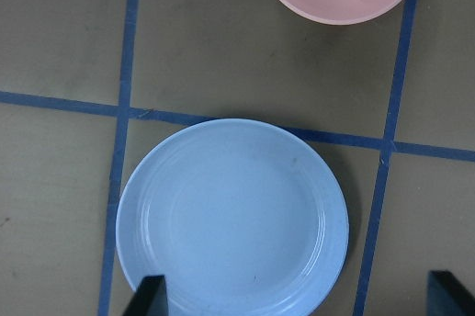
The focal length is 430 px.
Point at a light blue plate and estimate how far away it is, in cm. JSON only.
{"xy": [233, 210], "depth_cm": 38.8}
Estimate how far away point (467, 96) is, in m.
0.38
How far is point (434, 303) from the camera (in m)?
0.14
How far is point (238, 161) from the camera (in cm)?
38.1
